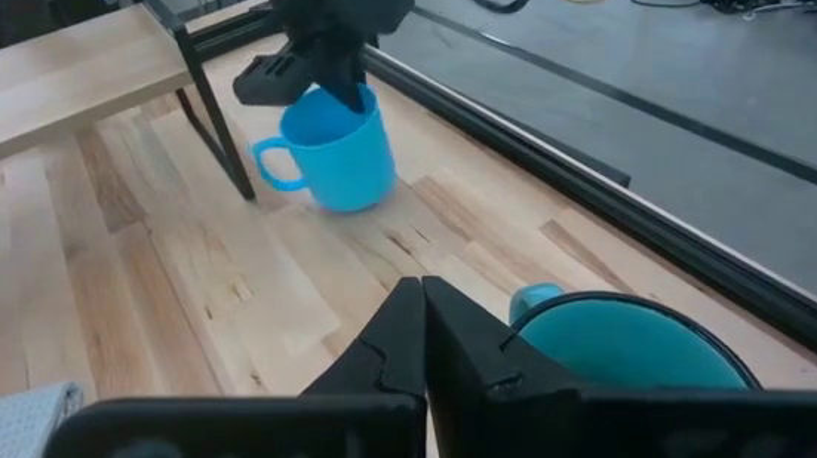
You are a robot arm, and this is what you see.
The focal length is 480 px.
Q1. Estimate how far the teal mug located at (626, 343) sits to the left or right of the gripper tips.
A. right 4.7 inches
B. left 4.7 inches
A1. A.

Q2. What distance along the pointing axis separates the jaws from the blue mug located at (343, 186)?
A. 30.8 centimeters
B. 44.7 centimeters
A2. A.

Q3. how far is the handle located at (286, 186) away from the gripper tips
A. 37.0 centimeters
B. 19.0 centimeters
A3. A.

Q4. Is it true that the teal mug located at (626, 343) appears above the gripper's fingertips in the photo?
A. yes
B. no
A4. B.

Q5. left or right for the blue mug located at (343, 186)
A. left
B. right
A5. A.

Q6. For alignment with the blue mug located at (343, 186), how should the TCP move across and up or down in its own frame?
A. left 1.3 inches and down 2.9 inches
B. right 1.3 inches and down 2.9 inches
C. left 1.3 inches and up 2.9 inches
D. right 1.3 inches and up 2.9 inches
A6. A.

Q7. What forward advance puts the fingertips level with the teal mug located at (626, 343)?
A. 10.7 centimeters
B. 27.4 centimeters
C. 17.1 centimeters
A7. A.

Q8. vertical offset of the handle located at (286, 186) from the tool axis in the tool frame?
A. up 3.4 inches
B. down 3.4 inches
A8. B.

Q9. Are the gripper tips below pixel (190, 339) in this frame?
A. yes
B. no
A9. B.

